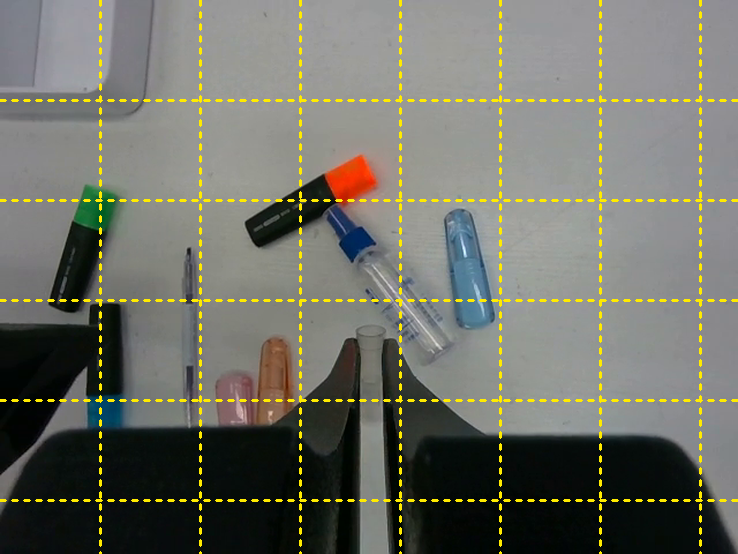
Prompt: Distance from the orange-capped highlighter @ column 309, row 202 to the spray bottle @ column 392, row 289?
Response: 9.1 cm

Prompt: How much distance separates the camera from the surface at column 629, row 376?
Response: 31.2 cm

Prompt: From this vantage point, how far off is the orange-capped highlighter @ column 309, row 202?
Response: 33.6 cm

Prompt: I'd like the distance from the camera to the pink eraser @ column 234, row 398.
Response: 34.1 cm

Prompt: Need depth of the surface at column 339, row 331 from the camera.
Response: 34.4 cm

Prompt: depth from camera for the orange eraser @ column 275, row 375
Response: 33.7 cm

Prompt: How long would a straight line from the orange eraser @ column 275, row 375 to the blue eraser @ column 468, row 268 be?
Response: 16.2 cm

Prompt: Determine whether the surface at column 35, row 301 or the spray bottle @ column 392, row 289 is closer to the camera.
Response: the spray bottle @ column 392, row 289

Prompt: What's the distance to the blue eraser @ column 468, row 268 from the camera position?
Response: 31.8 cm

